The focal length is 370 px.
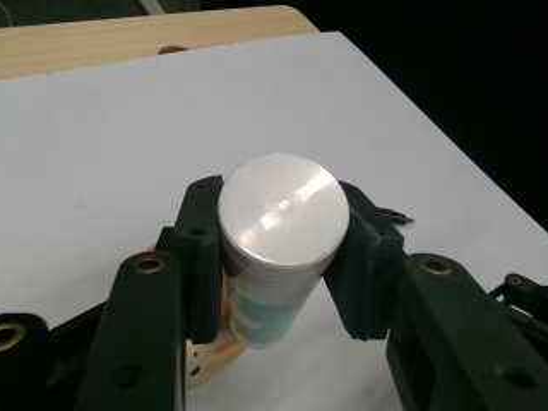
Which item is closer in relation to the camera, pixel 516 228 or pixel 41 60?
pixel 41 60

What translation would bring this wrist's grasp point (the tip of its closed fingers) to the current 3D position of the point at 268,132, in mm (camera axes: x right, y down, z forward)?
(-8, -74, 258)

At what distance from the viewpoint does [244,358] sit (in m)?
0.24

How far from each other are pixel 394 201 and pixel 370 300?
310 mm

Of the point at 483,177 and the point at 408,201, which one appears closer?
the point at 408,201

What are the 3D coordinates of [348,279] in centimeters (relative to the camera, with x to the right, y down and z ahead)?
(1.8, 1.8, 9.4)

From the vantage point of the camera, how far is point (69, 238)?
0.804 ft

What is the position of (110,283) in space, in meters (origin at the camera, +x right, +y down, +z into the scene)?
(-0.109, 0.052, 0.240)

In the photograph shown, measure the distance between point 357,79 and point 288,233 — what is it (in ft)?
1.44

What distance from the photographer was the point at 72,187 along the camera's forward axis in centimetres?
26.6

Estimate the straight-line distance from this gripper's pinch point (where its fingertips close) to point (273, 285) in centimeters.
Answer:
2.7

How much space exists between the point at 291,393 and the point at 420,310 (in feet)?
0.67

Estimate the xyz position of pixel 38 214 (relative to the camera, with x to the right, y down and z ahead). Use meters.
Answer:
(-0.164, 0.007, 0.246)

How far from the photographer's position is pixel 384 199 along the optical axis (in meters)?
0.38

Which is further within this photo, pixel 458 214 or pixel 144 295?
pixel 458 214

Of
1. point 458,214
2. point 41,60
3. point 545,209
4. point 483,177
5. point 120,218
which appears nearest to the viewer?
point 120,218

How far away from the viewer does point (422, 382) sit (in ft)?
0.23

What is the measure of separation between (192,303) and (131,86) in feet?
1.03

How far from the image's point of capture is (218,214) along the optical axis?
90 millimetres

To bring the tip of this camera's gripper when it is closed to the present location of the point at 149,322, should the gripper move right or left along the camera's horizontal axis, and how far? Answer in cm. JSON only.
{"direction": "left", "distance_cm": 2.1}

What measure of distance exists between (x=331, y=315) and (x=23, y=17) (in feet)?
4.95

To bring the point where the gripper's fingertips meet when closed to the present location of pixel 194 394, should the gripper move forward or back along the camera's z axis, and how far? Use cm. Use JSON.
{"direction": "forward", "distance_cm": 11.0}

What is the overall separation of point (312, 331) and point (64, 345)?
227 mm

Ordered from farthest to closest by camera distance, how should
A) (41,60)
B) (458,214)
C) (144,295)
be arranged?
(458,214)
(41,60)
(144,295)

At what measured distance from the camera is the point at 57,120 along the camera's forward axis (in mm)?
293

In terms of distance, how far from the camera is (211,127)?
13.68 inches

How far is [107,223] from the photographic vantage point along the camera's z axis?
26.1 centimetres
